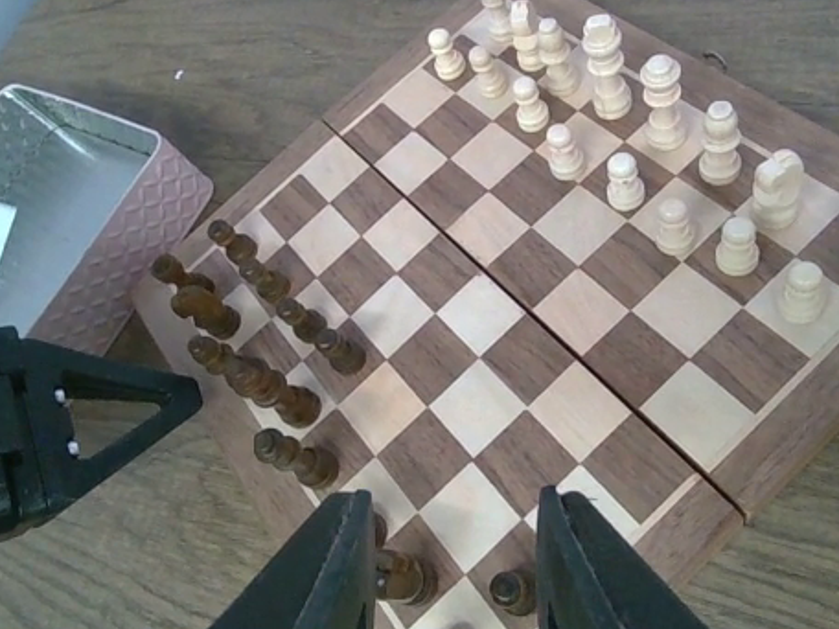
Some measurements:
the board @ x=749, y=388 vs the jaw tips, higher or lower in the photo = higher
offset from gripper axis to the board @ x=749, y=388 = 110 millimeters to the right and 77 millimeters down
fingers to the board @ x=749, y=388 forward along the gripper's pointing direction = 151 millimeters
